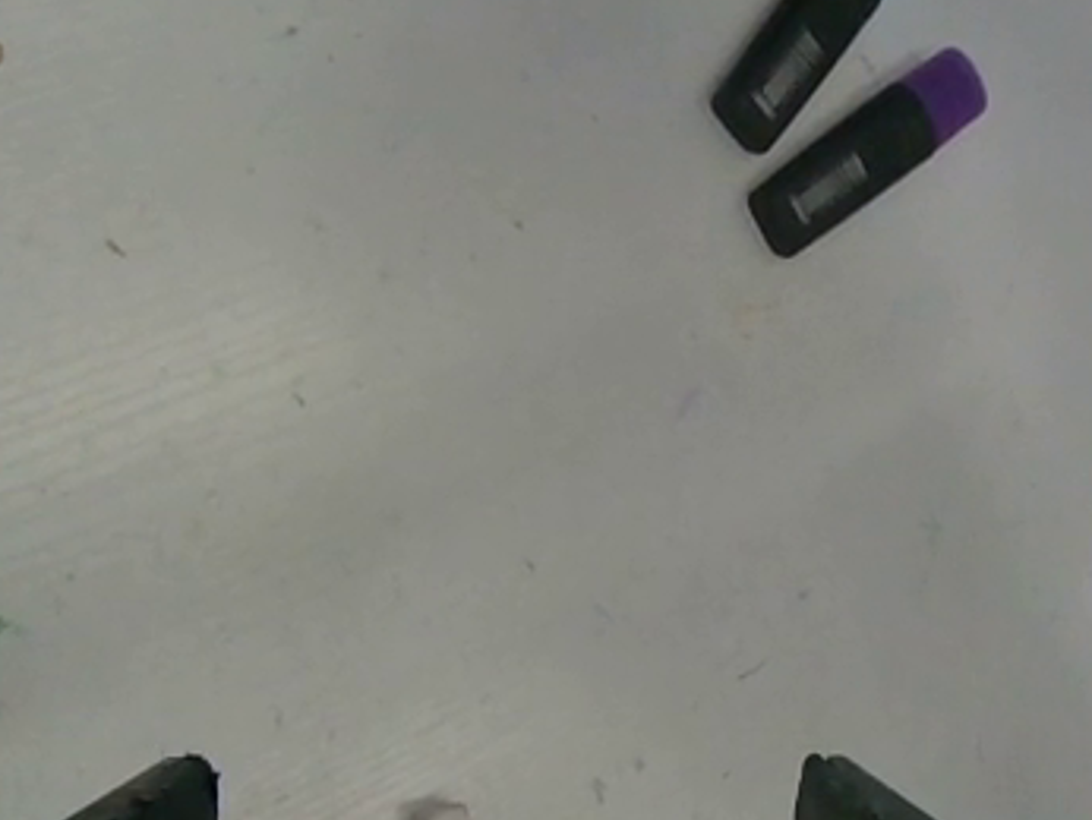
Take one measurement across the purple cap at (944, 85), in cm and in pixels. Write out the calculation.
Real size ≈ 2.5 cm
Endpoints: (928, 58), (967, 123)
Size in the image = sqrt((967 - 928)^2 + (123 - 58)^2) = 76 px
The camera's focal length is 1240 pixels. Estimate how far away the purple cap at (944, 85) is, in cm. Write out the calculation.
Depth = focal length * real size / size in the image = 1240 * 2.5 / 76 = 40.8 cm
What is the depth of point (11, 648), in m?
0.264
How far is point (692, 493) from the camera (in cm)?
36.2
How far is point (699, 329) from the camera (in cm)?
36.6
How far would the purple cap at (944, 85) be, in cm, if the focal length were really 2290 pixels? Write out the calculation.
Depth = focal length * real size / size in the image = 2290 * 2.5 / 76 = 75.3 cm
